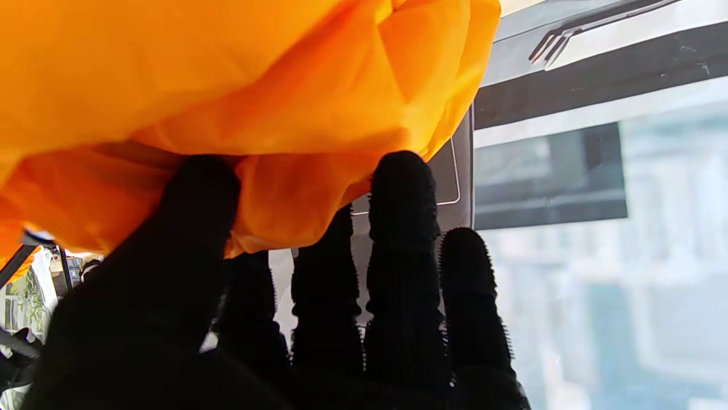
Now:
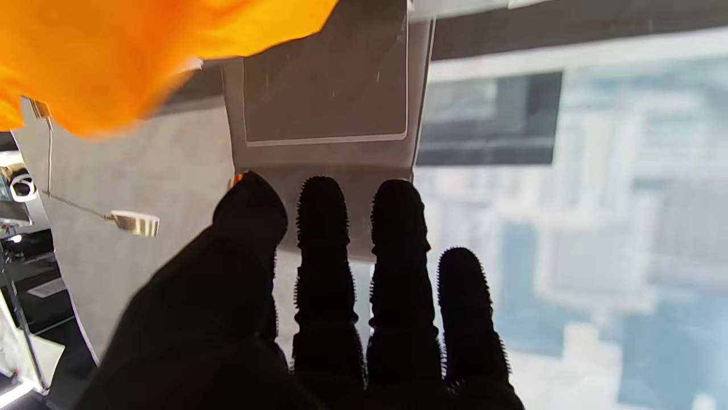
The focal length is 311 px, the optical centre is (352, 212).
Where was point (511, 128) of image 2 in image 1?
[573, 184]
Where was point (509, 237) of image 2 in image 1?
[594, 298]
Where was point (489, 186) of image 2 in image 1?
[561, 245]
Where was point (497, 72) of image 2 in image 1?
[546, 131]
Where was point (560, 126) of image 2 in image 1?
[628, 176]
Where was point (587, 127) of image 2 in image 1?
[660, 175]
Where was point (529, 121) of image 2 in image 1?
[592, 174]
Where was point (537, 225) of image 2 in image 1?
[625, 283]
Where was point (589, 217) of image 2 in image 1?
[687, 271]
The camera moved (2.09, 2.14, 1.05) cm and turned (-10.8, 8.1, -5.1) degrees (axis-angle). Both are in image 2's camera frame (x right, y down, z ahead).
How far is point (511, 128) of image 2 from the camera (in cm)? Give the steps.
In image 1: (573, 184)
Lens distortion: small
With the camera's turn undone = (573, 184) rotated by (10.8, -8.1, 5.1) degrees = (521, 145)
Disparity in y = 145 − 128 = 17 px
Pixels from centre = 145 − 212 = -67 px
Depth = (focal length × move down − pixels from centre × move ahead) / disparity = (311 × 2.14 − (-67) × 1.05) / 17 = (665.54 − (-70.35)) / 17 = 735.89 / 17 = 43.3 cm
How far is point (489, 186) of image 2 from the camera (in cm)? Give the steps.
In image 1: (561, 245)
Lens distortion: small
With the camera's turn undone = (561, 245) rotated by (10.8, -8.1, 5.1) degrees = (500, 201)
Disparity in y = 201 − 186 = 15 px
Pixels from centre = 201 − 212 = -11 px
Depth = (focal length × move down − pixels from centre × move ahead) / disparity = (311 × 2.14 − (-11) × 1.05) / 15 = (665.54 − (-11.55)) / 15 = 677.09 / 15 = 45.1 cm
